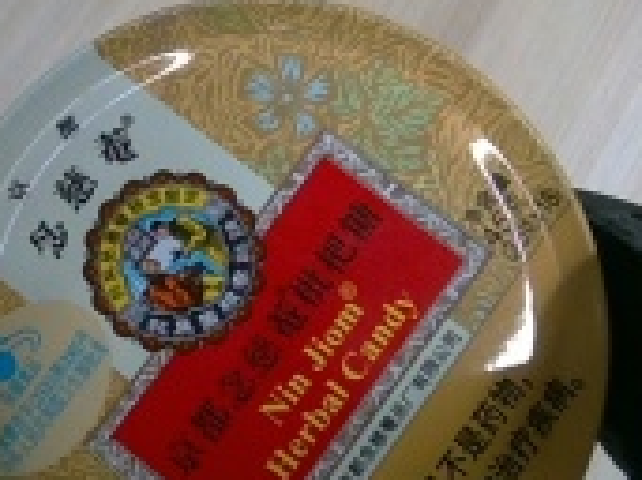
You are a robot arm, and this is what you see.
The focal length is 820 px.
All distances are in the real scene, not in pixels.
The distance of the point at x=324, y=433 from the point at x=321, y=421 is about 0.001 m.
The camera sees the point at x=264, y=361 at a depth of 0.080 m.
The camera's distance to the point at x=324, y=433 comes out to 0.081 m.
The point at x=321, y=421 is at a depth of 0.081 m.
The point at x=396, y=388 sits 0.082 m from the camera.
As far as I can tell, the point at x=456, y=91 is 0.083 m from the camera.
